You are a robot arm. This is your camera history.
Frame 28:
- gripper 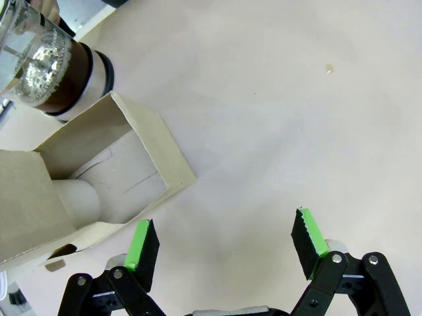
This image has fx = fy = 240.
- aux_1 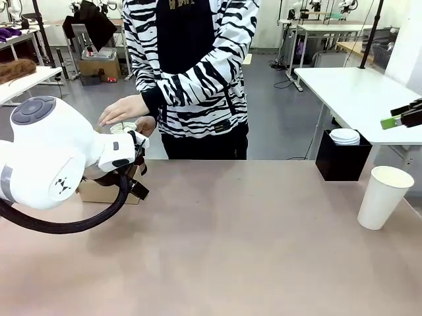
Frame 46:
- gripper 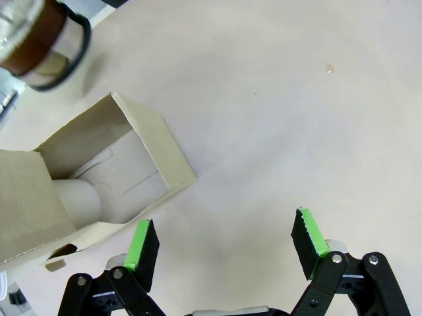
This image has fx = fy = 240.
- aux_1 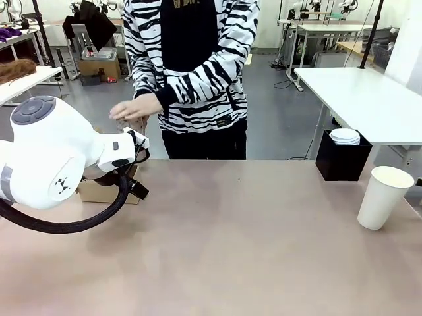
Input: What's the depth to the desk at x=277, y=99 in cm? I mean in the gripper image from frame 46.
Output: 23.5cm
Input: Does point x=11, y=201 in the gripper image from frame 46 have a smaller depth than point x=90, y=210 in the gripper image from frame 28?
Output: yep
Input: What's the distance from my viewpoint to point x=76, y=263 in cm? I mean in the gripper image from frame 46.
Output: 26.2cm
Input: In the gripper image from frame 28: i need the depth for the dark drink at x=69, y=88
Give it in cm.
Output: 20.4cm
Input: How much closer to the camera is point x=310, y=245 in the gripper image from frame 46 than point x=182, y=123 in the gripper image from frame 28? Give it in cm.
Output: 14.3cm
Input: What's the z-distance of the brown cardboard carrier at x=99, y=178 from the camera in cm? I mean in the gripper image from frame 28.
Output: 26.1cm
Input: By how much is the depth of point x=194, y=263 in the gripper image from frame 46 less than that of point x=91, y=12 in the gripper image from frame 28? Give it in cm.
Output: 112.6cm
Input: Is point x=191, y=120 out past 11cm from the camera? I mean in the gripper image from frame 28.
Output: yep
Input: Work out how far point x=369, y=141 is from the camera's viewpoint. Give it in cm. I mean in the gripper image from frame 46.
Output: 21.7cm
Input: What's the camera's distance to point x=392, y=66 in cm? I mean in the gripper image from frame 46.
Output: 21.4cm
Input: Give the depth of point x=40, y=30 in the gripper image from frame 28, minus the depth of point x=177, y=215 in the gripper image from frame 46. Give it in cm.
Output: -10.0cm
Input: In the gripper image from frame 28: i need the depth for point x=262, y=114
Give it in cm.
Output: 23.6cm
